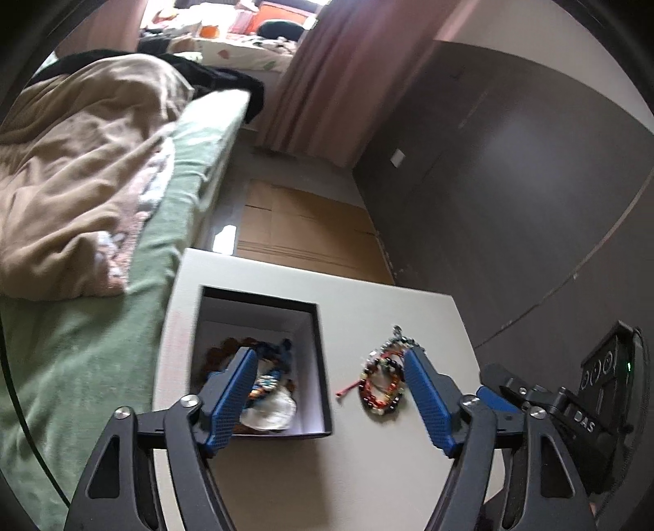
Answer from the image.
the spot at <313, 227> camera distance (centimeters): 110.9
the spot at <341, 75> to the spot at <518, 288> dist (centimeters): 132.5
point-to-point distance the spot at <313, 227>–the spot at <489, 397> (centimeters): 104.5
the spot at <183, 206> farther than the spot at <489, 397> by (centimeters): 18.4
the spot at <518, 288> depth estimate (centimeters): 57.5
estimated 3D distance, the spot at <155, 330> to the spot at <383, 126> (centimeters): 159.8
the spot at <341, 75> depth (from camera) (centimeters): 102.5
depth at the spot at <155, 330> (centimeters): 20.8
